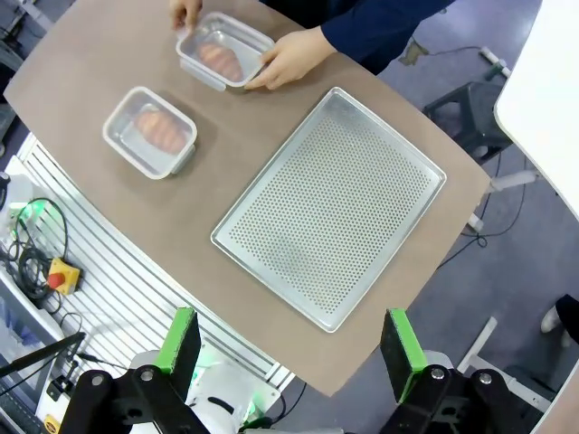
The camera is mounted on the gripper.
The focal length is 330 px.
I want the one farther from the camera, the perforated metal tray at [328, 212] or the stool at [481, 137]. stool
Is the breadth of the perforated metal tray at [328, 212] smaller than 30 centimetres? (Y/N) N
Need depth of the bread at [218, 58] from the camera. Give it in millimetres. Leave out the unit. 600
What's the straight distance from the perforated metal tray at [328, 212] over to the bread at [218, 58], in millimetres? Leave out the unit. 386
